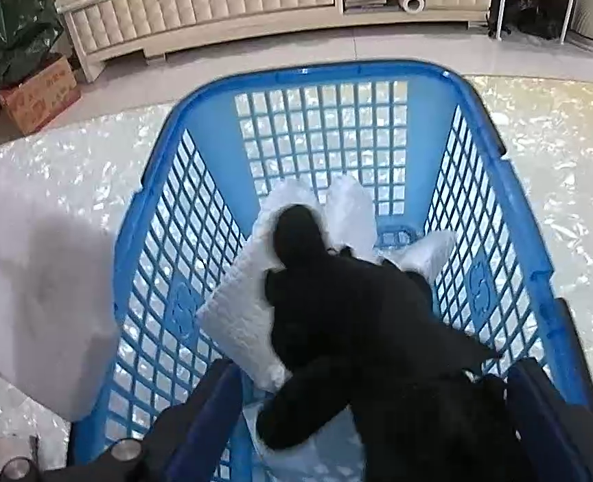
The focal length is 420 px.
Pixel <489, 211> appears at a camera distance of 18.0 cm.
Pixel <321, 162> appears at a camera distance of 28.6 cm.
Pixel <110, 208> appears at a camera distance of 39.2 cm.
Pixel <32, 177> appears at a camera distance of 46.3 cm.
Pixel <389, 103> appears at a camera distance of 24.9 cm.
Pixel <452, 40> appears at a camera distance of 134.9 cm.
